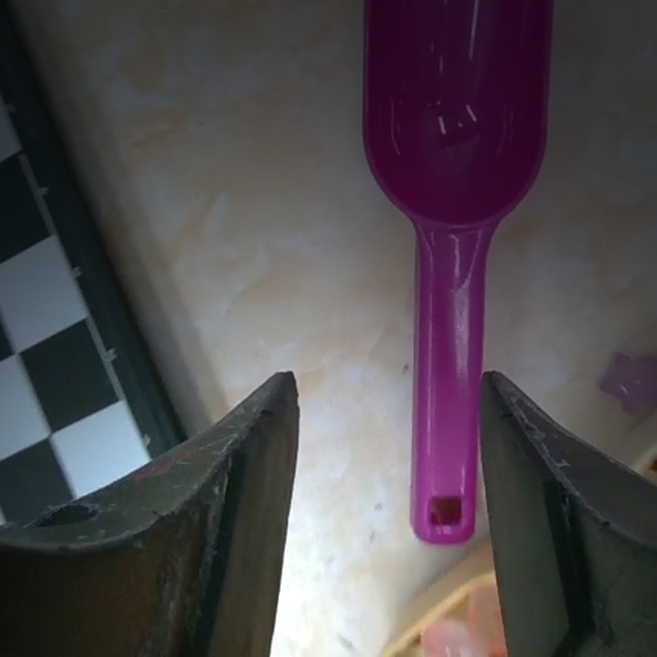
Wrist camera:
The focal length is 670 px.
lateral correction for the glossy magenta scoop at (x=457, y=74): 2 cm to the right.
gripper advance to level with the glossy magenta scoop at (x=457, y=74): 10 cm.
